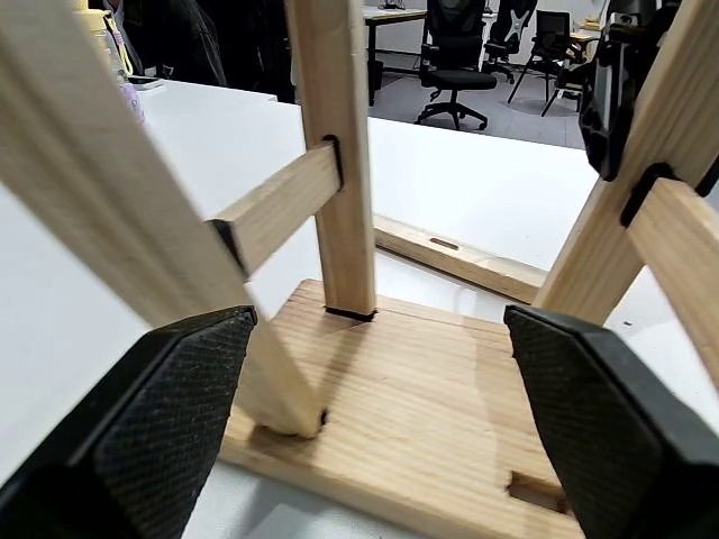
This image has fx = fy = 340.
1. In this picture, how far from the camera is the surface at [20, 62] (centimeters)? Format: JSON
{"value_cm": 6.3}
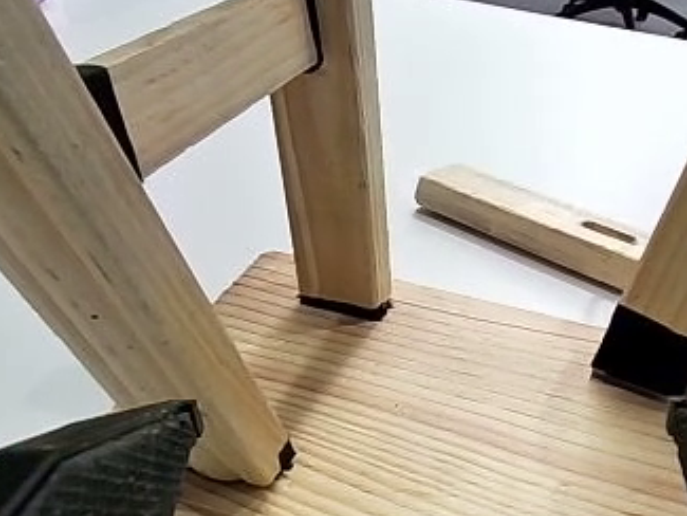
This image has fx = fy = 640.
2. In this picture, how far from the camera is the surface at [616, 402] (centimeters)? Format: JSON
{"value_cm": 21.6}
